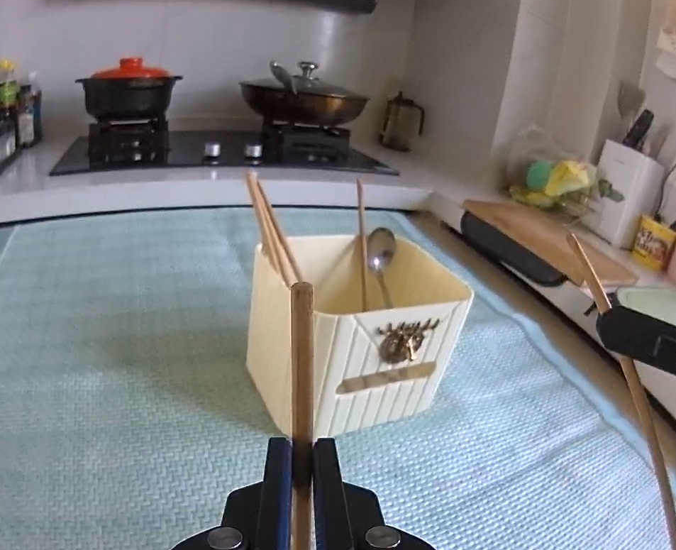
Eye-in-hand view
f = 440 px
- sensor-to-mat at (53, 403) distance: 31.2 cm
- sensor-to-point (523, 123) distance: 105.6 cm
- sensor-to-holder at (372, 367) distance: 32.6 cm
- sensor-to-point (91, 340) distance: 39.8 cm
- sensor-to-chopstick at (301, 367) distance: 12.5 cm
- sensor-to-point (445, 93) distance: 120.7 cm
